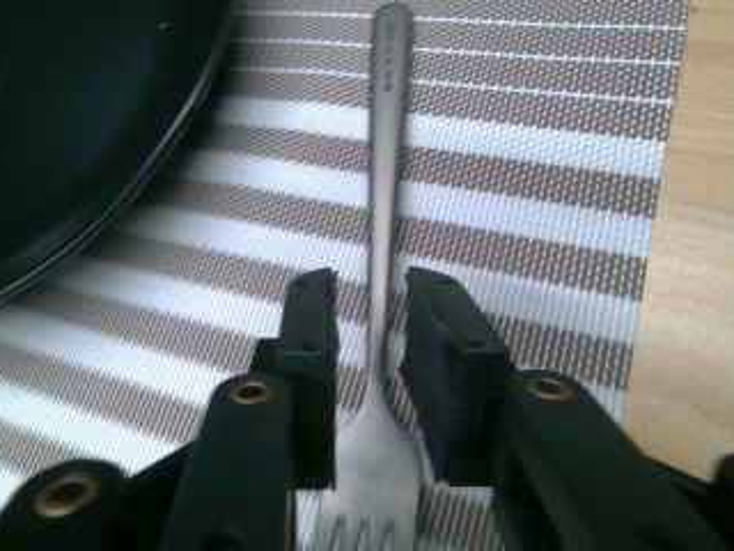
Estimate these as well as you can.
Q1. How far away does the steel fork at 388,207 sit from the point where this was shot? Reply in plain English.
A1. The distance between the lens and the steel fork at 388,207 is 141 mm.

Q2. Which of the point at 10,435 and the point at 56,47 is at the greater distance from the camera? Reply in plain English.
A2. Checking the point at 10,435 against the point at 56,47, the farther from the camera turns out to be the point at 56,47.

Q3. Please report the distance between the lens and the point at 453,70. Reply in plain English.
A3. The picture puts the point at 453,70 at a depth of 157 mm.

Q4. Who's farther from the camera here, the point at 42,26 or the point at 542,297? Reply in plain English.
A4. Checking the point at 42,26 against the point at 542,297, the farther from the camera turns out to be the point at 42,26.

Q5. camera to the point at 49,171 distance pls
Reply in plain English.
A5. From the look of it, the point at 49,171 is 164 mm from the camera.

